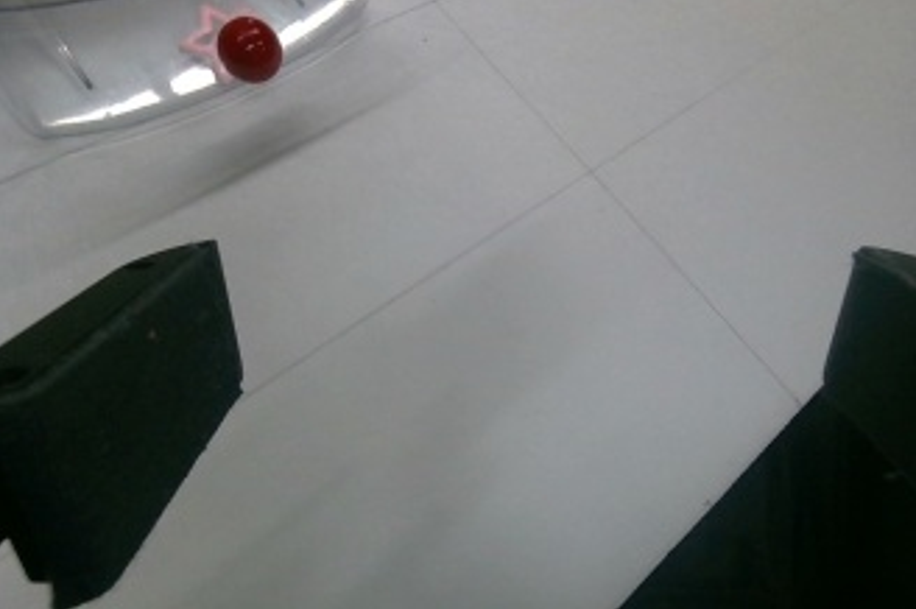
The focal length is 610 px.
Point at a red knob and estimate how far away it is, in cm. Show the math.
Location: (247, 40)
Edge pixels: (219, 50), (280, 50)
Size in the image = 280 - 219 = 61 px
Actual size ≈ 1.6 cm
Distance = focal length × actual size / size in the image = 610 × 1.6 / 61 = 16.0 cm
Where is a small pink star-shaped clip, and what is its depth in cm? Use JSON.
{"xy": [196, 46], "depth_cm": 20.3}
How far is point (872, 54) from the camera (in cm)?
27.5
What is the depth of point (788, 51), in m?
0.264
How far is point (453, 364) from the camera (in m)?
0.181
